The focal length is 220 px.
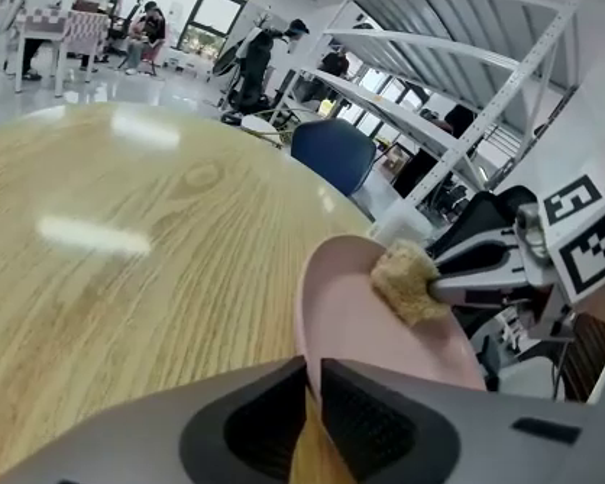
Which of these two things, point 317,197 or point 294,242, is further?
point 317,197

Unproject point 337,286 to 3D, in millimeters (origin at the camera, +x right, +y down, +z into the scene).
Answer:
(30, 38, 184)

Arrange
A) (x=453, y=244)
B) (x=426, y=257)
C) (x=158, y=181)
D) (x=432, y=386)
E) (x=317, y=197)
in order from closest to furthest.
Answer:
(x=432, y=386) → (x=158, y=181) → (x=426, y=257) → (x=317, y=197) → (x=453, y=244)

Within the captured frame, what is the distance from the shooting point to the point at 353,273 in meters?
0.210

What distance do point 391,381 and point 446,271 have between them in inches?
8.04

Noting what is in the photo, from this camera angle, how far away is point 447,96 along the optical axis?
1.295 metres

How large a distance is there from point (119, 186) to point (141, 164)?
0.138 feet

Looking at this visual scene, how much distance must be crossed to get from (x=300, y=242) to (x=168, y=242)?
13.0 centimetres

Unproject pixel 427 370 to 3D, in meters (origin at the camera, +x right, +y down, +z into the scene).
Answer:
(0.119, 0.122, 0.172)

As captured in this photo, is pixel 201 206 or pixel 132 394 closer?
pixel 132 394

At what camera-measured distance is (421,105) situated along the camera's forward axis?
4.395 m

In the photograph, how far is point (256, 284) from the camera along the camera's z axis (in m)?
0.166

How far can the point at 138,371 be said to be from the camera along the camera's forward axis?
0.085 metres

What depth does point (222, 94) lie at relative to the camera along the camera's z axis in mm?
3828

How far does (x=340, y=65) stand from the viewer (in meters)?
3.132

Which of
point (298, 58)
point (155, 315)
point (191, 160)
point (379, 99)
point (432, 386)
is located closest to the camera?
point (432, 386)

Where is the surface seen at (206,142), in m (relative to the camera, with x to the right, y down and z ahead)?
(-0.132, -0.137, 0.277)

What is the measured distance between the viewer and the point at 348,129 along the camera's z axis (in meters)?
1.027

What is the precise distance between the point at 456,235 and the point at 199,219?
1.148 m

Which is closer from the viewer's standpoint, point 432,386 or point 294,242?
point 432,386

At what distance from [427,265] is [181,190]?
255 millimetres

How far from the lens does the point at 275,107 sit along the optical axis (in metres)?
2.345

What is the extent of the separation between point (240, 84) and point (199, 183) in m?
2.552
